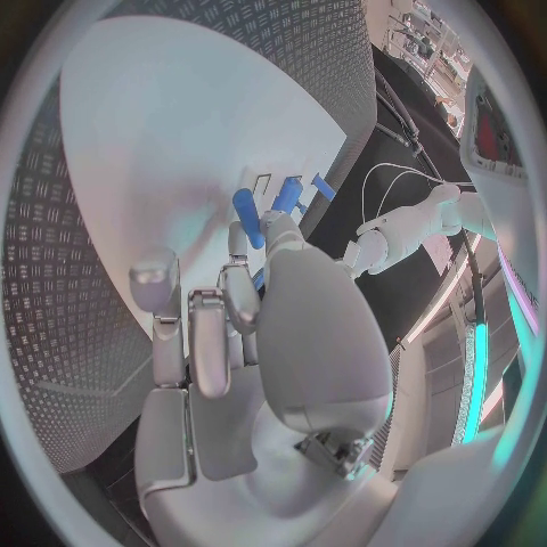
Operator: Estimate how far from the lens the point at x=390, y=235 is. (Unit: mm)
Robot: 309
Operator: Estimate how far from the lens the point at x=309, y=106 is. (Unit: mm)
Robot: 116
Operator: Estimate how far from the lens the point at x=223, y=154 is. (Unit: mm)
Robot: 89
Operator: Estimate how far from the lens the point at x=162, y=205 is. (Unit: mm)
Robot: 75
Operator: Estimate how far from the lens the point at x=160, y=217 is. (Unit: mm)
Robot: 78
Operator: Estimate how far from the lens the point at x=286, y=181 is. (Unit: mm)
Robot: 144
